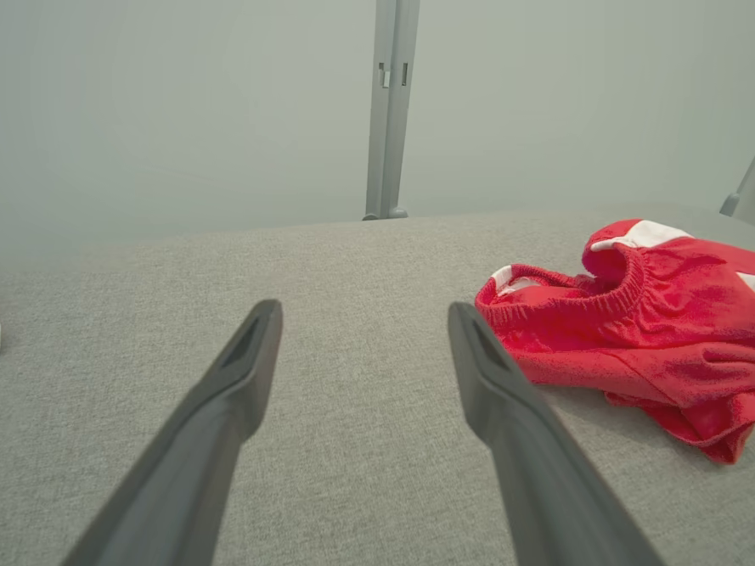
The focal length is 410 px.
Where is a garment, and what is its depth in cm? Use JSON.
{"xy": [697, 316], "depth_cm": 22.3}
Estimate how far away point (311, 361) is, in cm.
26.5
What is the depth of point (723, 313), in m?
0.22
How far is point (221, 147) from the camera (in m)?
0.67
